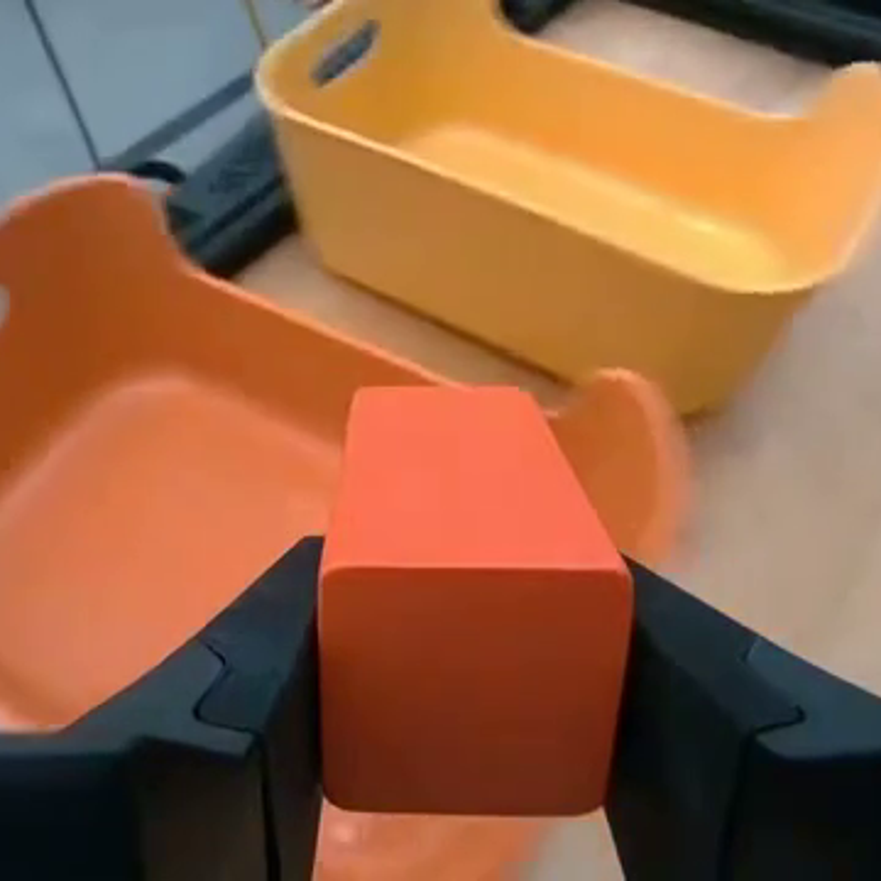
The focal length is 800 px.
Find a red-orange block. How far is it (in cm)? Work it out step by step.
Location: (473, 578)
Endpoints: (319, 600), (630, 600)
Span in the image = 630 - 319 = 311 px
Real span ≈ 3.0 cm
Distance = focal length × real span / span in the image = 800 × 3.0 / 311 = 7.7 cm
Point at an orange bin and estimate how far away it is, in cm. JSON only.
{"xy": [28, 473], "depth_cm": 26.6}
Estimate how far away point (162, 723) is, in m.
0.061
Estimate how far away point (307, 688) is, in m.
0.079
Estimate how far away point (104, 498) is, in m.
0.265
